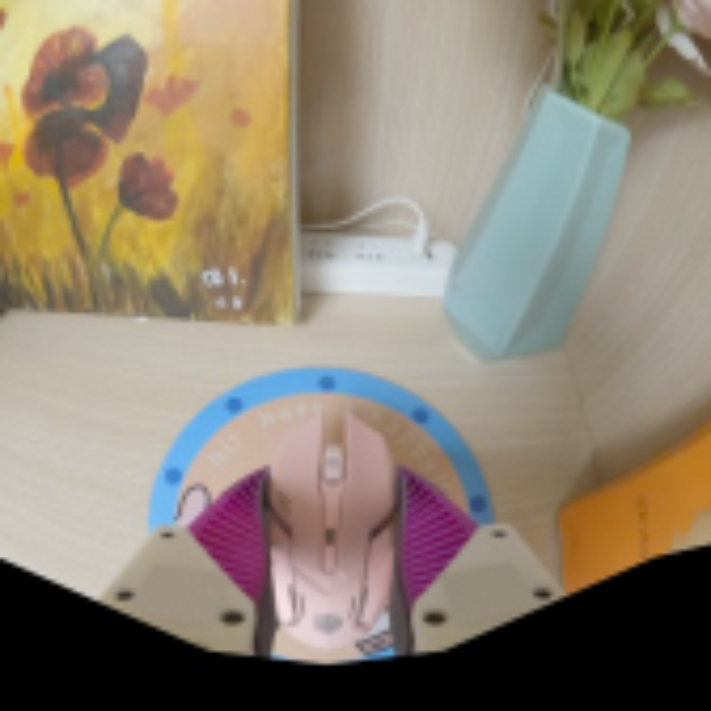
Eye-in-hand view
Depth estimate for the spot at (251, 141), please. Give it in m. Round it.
0.18
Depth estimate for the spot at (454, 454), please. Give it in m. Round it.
0.24
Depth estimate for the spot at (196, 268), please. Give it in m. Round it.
0.23
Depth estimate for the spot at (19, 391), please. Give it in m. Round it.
0.22
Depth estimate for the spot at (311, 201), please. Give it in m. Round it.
0.31
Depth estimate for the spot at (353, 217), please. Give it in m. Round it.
0.31
